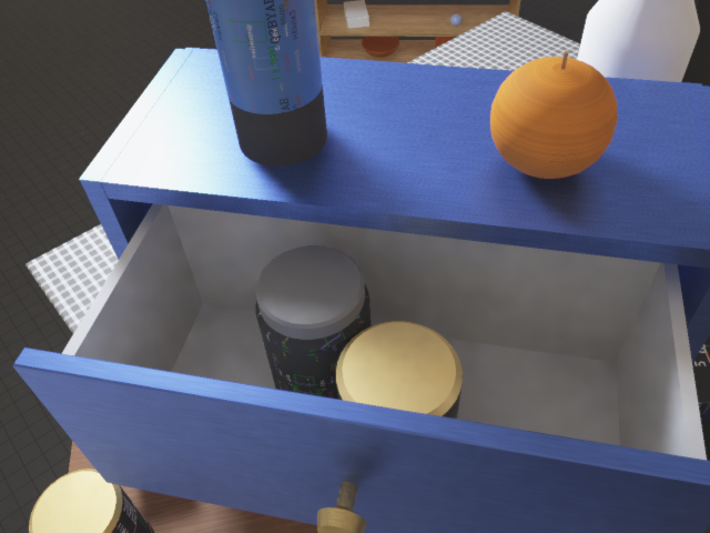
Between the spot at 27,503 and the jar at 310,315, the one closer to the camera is the jar at 310,315.
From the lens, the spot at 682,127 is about forty-two centimetres away.
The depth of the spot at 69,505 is fifty-two centimetres.
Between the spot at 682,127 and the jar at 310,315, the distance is twenty-seven centimetres.
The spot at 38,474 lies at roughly one hundred fifty-two centimetres from the camera.
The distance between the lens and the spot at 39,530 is fifty-one centimetres.
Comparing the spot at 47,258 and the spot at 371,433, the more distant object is the spot at 47,258.
